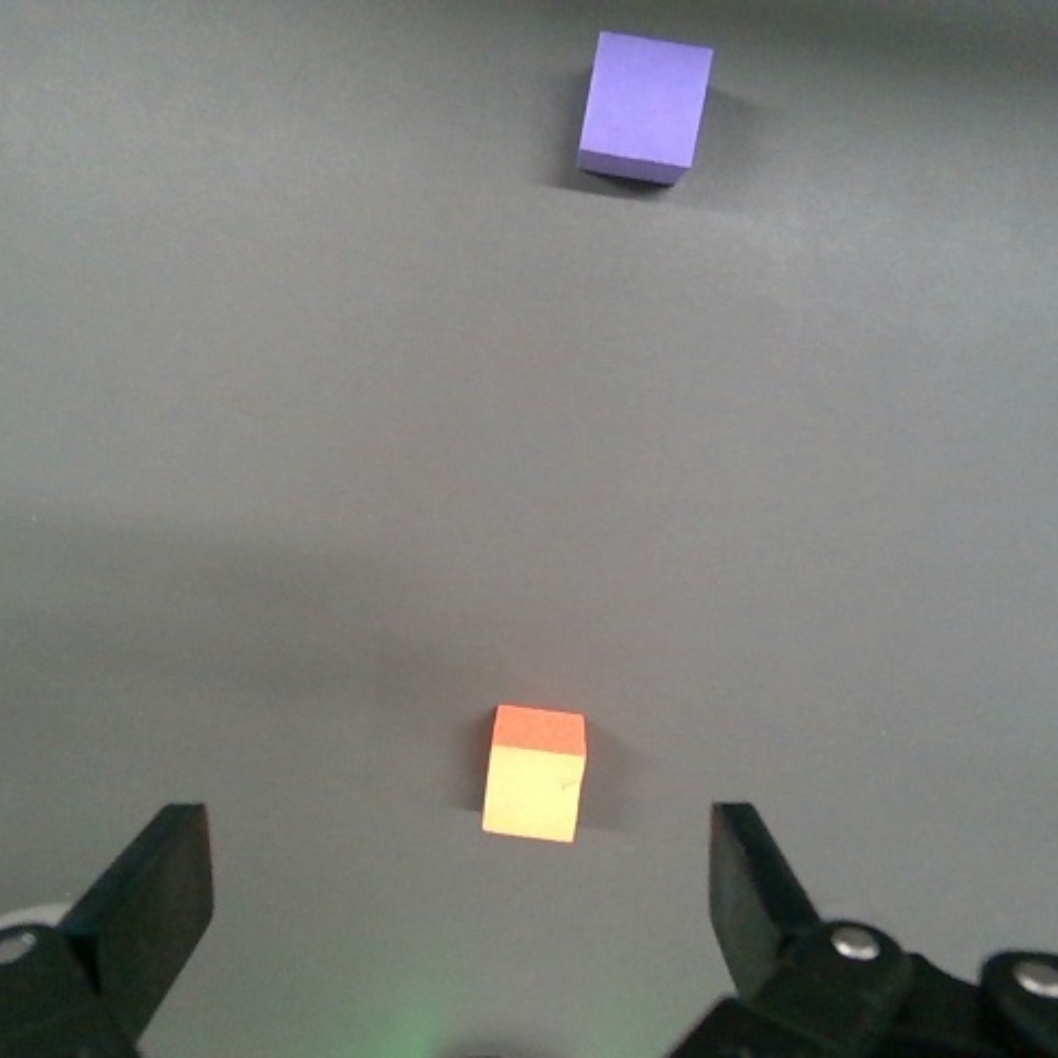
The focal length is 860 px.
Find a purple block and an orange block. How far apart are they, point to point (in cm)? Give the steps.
Purple block: pixel (649, 82), depth ≈ 44.8 cm
Orange block: pixel (541, 743), depth ≈ 54.7 cm
Difference across the image ≈ 37.7 cm
Depth difference = 54.7 − 44.8 = 9.9 cm
Total distance = √(difference across the image² + depth difference²) = √(37.7² + 9.9²) = 39.0 cm
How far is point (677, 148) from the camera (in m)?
0.454
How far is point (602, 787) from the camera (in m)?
0.602
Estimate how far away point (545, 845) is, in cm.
61.5
